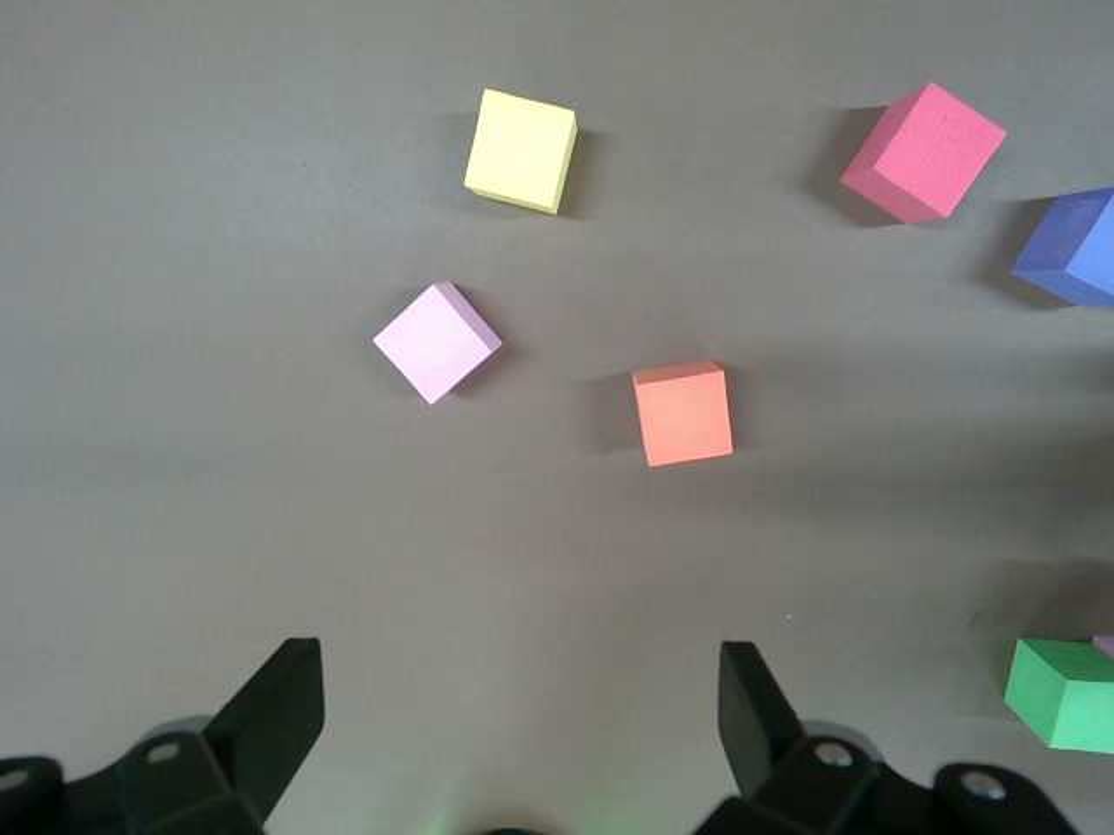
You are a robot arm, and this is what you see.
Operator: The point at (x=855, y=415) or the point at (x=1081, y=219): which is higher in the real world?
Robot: the point at (x=1081, y=219)
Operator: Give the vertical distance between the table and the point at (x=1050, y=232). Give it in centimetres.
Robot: ~2.0 cm
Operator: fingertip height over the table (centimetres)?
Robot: ~38.2 cm
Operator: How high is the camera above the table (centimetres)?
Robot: ~52.7 cm
